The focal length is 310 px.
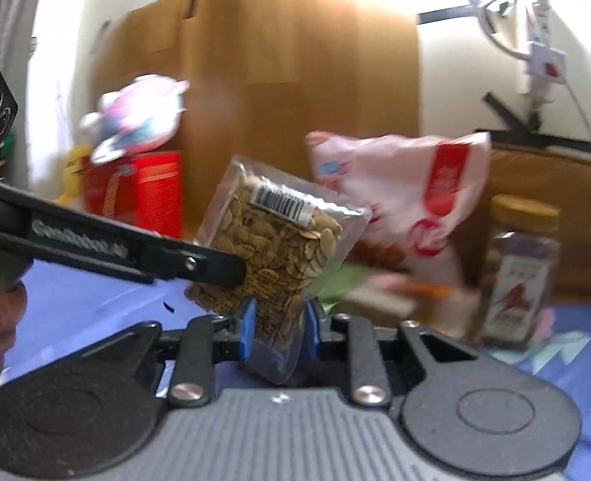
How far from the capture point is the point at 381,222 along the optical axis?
34.8 cm

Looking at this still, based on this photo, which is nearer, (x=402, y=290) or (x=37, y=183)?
(x=402, y=290)

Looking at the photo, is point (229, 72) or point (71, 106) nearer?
point (229, 72)

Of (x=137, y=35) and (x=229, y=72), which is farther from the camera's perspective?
(x=137, y=35)

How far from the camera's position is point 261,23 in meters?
0.401

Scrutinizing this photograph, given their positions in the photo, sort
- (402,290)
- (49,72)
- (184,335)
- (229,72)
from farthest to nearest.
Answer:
(49,72) → (229,72) → (402,290) → (184,335)

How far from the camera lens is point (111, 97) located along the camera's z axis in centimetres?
49.5

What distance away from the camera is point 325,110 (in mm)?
414

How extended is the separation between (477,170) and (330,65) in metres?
0.245

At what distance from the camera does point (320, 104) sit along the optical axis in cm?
41.3

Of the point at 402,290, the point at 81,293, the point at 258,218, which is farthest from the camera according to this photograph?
the point at 81,293

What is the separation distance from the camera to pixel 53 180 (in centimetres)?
69.1

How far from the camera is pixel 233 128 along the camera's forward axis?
0.485 meters

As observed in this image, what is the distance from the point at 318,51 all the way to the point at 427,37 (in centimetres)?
16.1

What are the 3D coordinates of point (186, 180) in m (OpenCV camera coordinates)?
(-0.207, -0.114, 0.557)

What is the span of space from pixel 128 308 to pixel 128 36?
60.5 cm

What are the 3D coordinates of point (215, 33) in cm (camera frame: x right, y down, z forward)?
(-13.7, -36.5, 44.2)

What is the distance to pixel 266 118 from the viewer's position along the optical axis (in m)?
0.455

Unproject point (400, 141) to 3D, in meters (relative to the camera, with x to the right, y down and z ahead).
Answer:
(0.130, -0.121, 0.351)

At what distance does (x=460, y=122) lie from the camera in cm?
34.8

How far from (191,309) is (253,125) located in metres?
0.296

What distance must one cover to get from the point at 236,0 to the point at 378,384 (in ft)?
1.871

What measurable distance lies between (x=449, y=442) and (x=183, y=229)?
1.916 ft
